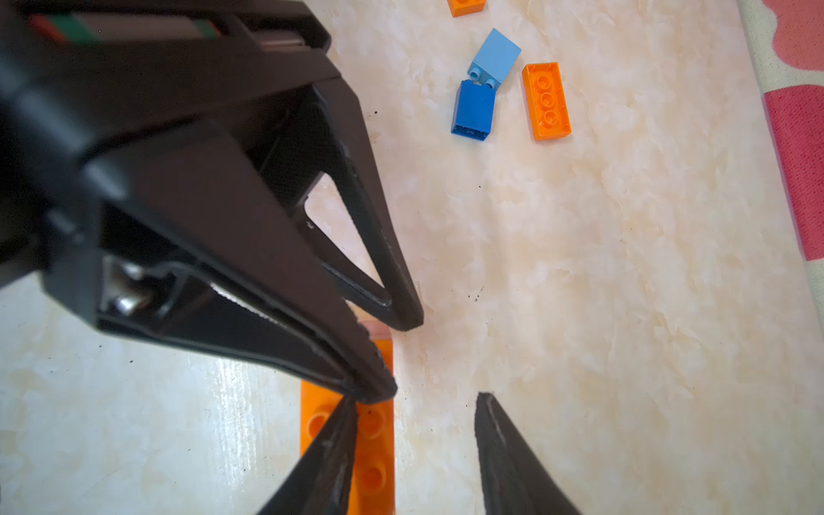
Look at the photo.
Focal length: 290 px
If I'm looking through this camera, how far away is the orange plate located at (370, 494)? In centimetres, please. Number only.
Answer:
9.6
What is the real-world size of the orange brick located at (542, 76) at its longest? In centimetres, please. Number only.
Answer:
6.8
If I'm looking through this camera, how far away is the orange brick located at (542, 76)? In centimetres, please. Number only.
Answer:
26.4
